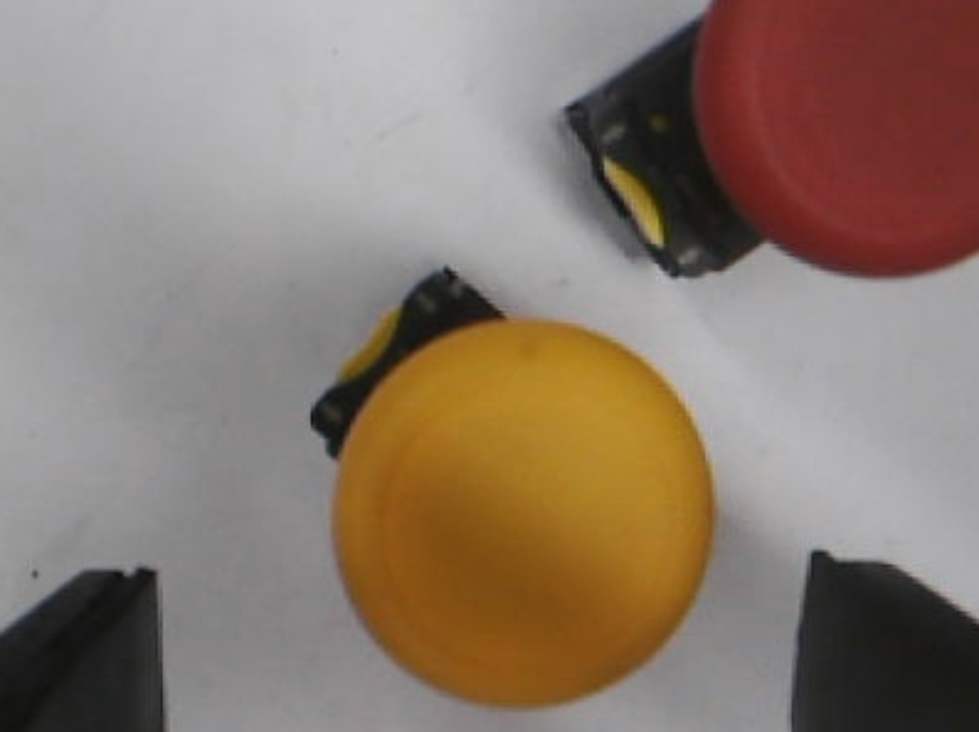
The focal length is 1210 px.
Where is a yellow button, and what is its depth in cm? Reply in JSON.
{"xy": [524, 511], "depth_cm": 11.8}
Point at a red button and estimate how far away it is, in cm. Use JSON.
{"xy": [888, 65], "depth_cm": 11.8}
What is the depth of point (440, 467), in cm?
11.7
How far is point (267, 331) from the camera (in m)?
0.19
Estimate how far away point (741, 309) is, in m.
0.20
